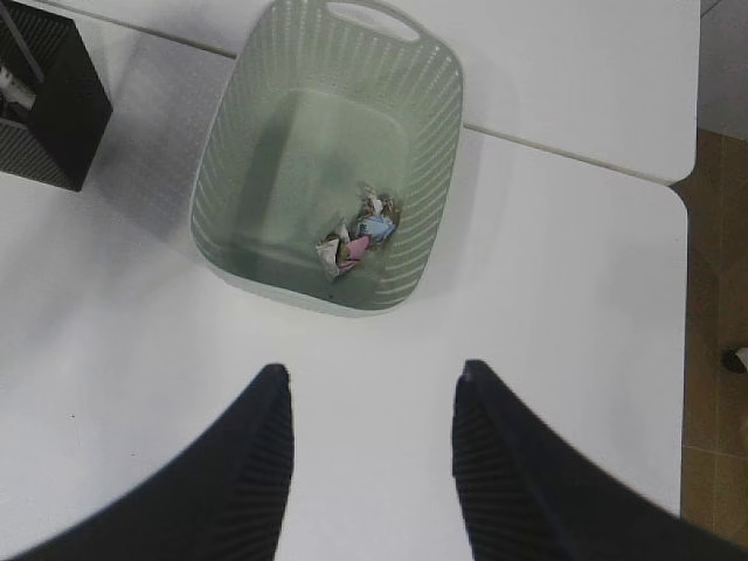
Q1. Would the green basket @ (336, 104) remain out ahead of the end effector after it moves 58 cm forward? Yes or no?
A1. no

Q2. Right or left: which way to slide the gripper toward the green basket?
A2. left

